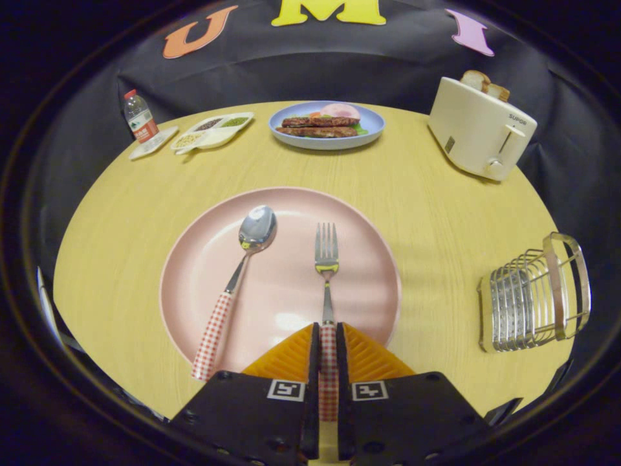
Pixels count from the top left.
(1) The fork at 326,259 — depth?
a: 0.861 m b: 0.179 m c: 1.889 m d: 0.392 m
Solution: b: 0.179 m
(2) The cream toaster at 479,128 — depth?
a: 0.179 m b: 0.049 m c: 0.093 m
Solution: a: 0.179 m
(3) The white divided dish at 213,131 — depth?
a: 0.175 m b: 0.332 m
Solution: b: 0.332 m
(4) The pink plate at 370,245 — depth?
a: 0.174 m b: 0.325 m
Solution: a: 0.174 m
